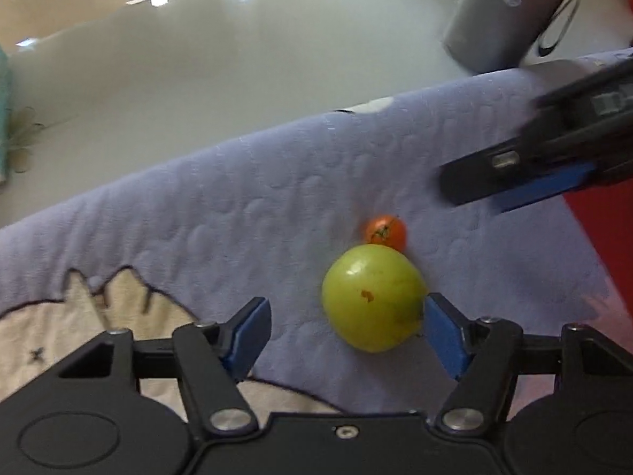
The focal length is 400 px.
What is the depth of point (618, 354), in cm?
7.2
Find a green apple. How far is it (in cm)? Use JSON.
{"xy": [373, 297], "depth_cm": 15.5}
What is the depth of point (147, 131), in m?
0.236
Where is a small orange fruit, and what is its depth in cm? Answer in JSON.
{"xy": [386, 232], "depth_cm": 19.1}
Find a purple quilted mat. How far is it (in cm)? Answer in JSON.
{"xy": [249, 208], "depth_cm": 19.3}
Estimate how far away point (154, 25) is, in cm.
27.8
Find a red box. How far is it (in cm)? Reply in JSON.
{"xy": [628, 262], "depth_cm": 20.6}
